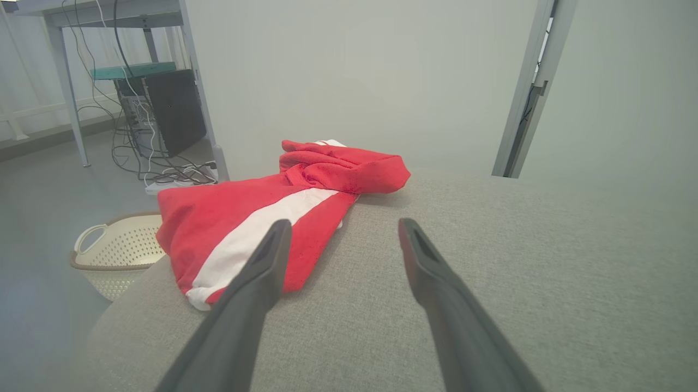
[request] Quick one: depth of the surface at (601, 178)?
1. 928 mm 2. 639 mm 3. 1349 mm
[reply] 2.
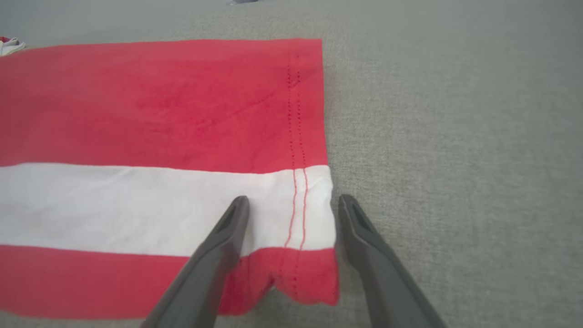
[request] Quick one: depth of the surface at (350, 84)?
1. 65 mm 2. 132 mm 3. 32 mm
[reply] 2.
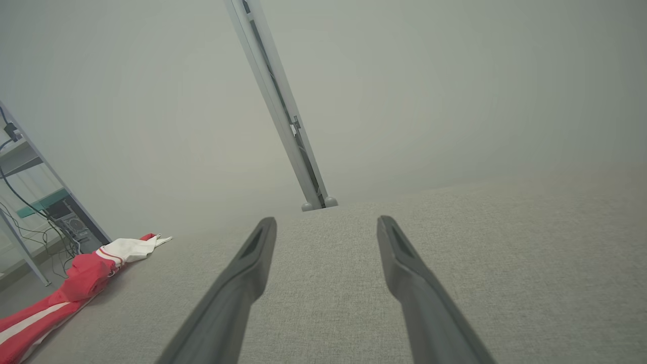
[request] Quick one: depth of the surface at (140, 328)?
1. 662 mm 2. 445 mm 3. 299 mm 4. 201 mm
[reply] 3.
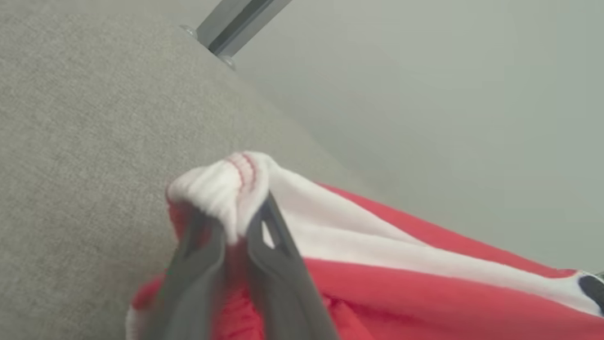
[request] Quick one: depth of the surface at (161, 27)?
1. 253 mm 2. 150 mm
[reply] 1.
